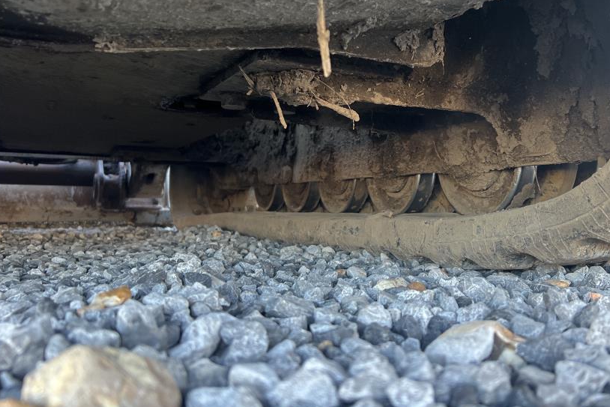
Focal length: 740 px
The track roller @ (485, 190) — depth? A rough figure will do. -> 1350 millimetres
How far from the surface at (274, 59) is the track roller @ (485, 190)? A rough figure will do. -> 520 millimetres
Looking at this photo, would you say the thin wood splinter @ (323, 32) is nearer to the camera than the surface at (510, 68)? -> yes
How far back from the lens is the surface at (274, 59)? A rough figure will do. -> 1008 millimetres
